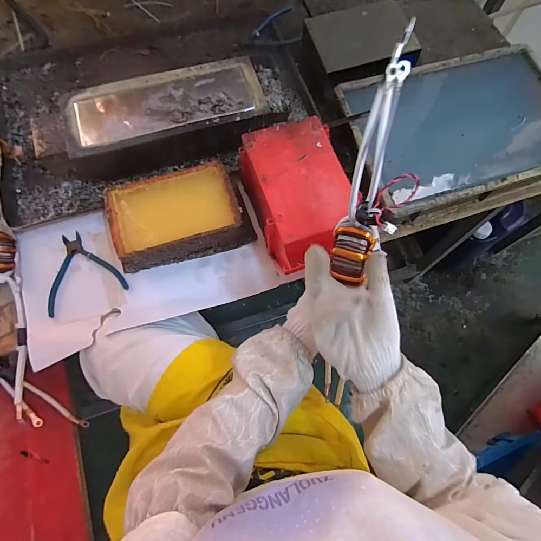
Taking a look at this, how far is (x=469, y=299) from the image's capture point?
4.489 feet

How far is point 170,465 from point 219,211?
1.312 ft

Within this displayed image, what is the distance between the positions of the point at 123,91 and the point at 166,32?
0.265 m

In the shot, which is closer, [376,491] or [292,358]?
[376,491]

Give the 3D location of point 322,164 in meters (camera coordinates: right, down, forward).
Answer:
(0.085, -0.167, 0.544)

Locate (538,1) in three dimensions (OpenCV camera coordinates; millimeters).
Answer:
(790, -786, 980)

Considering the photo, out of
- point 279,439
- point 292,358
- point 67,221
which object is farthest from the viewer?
point 67,221

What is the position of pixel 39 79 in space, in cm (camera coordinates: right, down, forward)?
(-47.0, -39.0, 75.8)

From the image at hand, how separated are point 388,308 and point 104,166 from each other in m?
0.557

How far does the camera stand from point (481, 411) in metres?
1.105

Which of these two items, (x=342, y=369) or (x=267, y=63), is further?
(x=267, y=63)

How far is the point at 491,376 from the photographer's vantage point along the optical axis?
128.3 centimetres

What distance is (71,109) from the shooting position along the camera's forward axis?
0.616 metres

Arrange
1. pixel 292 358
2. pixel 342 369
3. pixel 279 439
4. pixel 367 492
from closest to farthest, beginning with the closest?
pixel 367 492, pixel 342 369, pixel 292 358, pixel 279 439

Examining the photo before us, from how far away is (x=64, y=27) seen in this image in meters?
0.822

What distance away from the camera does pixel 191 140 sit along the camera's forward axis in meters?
0.650

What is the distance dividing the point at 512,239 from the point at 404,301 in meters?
0.513

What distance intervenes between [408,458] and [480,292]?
1.310 m

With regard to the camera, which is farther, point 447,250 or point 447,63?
point 447,250

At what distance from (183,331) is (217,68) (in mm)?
483

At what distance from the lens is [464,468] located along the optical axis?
336mm

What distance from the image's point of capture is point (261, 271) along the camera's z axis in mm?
591

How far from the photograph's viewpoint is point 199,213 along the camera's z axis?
1.993 feet
